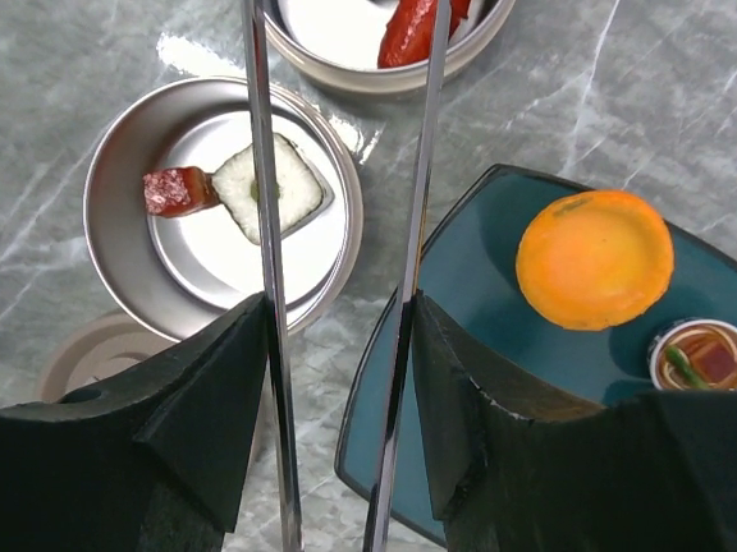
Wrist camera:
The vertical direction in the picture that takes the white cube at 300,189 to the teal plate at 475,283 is down.
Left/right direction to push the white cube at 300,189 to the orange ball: right.
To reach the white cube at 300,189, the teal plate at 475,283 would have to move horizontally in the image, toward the left.
